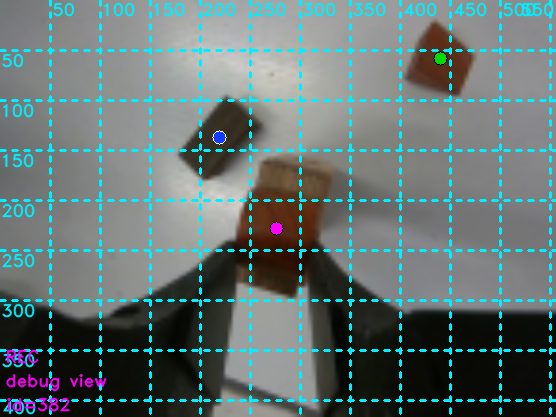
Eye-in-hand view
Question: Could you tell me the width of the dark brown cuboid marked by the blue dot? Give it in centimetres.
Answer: 3.0 cm.

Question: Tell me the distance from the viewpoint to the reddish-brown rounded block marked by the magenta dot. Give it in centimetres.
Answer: 14.3 cm.

